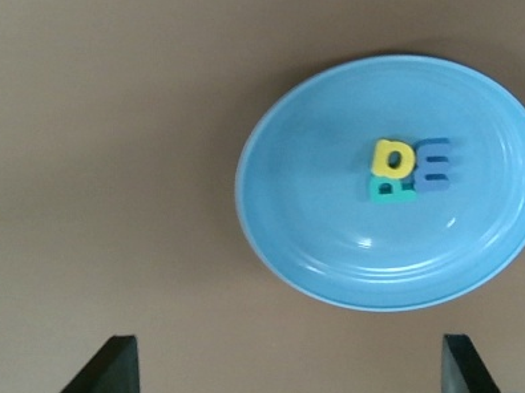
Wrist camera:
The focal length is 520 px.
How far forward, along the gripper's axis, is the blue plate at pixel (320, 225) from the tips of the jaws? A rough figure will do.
Approximately 19cm.

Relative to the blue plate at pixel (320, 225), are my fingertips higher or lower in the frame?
Lower.

